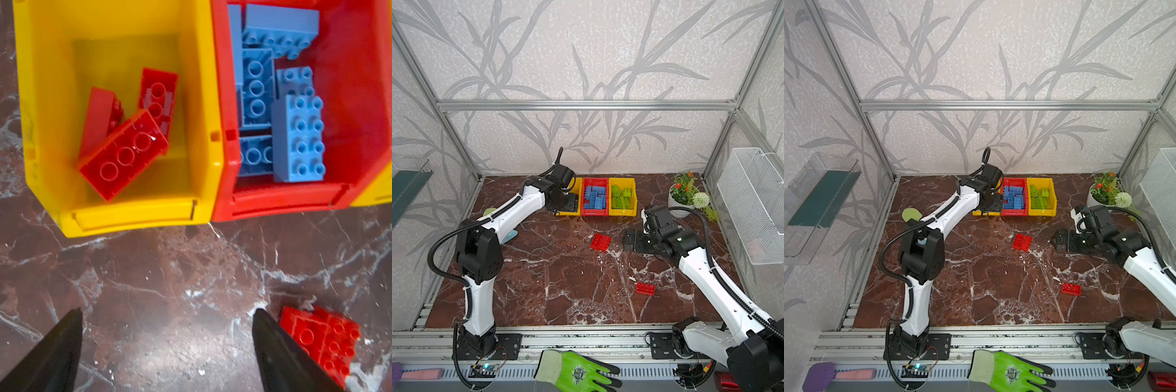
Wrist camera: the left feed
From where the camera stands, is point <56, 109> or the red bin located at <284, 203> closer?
Point <56, 109>.
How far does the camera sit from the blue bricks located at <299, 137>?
~7.5 inches.
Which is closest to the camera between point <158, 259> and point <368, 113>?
Point <368, 113>.
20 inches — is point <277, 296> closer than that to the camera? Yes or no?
Yes.
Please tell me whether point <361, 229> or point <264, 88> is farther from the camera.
Point <361, 229>.
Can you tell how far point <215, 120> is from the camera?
~5.6 inches.
